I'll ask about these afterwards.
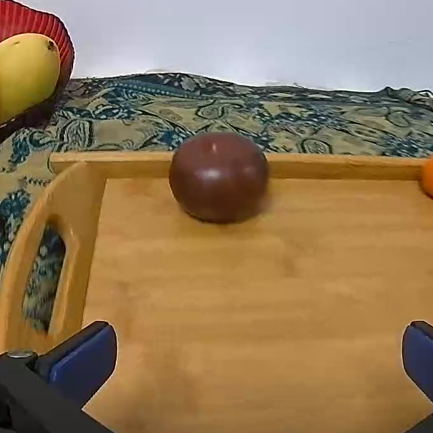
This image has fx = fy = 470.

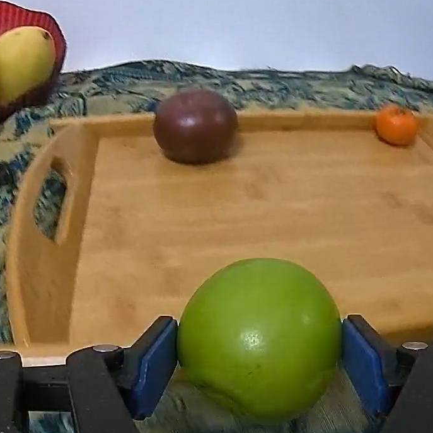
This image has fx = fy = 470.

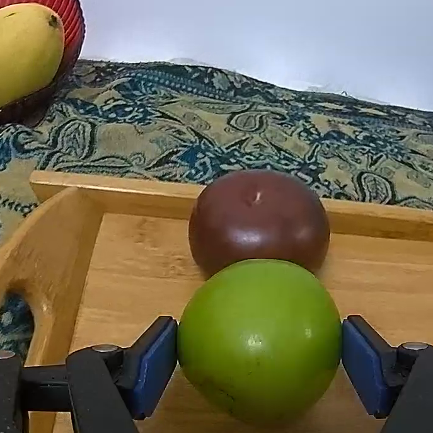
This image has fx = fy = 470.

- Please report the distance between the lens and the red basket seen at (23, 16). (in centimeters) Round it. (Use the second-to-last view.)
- approx. 52cm
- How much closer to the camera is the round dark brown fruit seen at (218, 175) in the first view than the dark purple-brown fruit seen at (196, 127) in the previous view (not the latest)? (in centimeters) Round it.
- 5cm
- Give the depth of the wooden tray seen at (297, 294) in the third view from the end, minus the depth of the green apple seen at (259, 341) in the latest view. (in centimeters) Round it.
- 14cm
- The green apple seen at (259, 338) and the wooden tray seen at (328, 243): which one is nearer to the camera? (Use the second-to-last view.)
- the green apple
